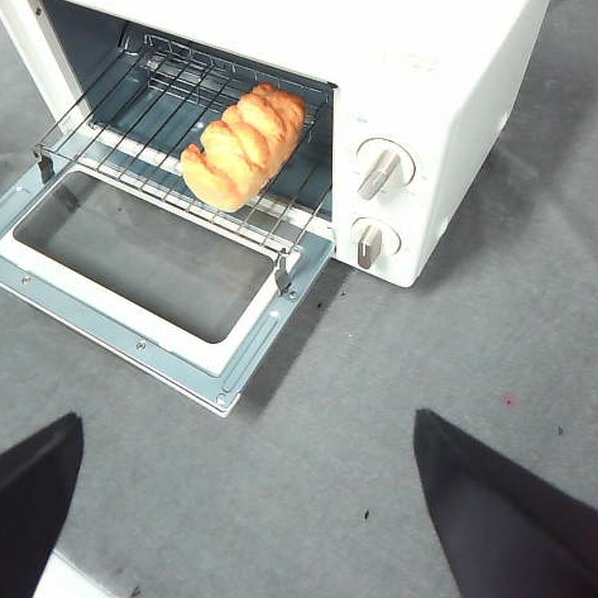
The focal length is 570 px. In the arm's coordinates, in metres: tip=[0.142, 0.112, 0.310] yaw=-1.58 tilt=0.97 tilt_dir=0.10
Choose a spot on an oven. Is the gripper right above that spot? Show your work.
Oven: at (440, 67)
Spot straight below the gripper: (321, 595)
Offset right in the image ≈ 0.089 m
Offset up in the image ≈ 0.226 m
Image right, in the arm's axes = (cos(yaw), sin(yaw)) = (cos(-1.58), sin(-1.58)) = (-0.009, -1.000)
Image up, in the arm's axes = (-sin(yaw), cos(yaw)) = (1.000, -0.009)
Move = offset right × image right + offset up × image up = 0.089 × (-0.009, -1.000) + 0.226 × (1.000, -0.009) = (0.225, -0.091) m
New position = tip + move = (0.142, 0.112) + (0.225, -0.091) = (0.367, 0.021) m
Length of the move = √(0.225² + (-0.091)²) = 0.243 m
Lined up (within 0.02 m)? 0.243 ≥ 0.02, so no
